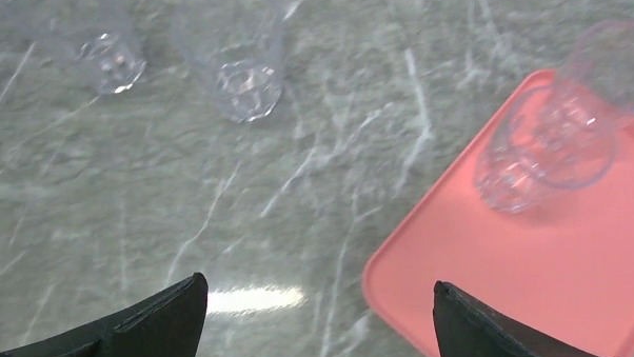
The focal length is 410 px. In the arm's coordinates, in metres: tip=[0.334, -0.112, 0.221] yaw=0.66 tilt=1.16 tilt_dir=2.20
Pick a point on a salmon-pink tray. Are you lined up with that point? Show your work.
Salmon-pink tray: at (579, 265)
Where the gripper would land if it went straight down: (311, 328)
Error right in the image: about 0.241 m
Error up in the image: about 0.059 m
Image right, in the arm's axes = (cos(yaw), sin(yaw)) = (cos(0.66), sin(0.66)) = (0.790, 0.613)
Image up, in the arm's axes = (-sin(yaw), cos(yaw)) = (-0.613, 0.790)
Move = error right * image right + error up * image up = 0.241 * (0.790, 0.613) + 0.059 * (-0.613, 0.790) = (0.154, 0.194) m
Goal = tip + move = (0.334, -0.112) + (0.154, 0.194) = (0.488, 0.082) m
Length of the move = sqrt(0.154^2 + 0.194^2) = 0.248 m
Lined up (within 0.02 m)? 0.248 >= 0.02, so no
